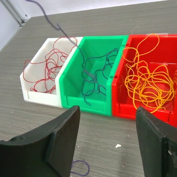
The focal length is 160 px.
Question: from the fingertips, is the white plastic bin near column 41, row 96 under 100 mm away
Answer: no

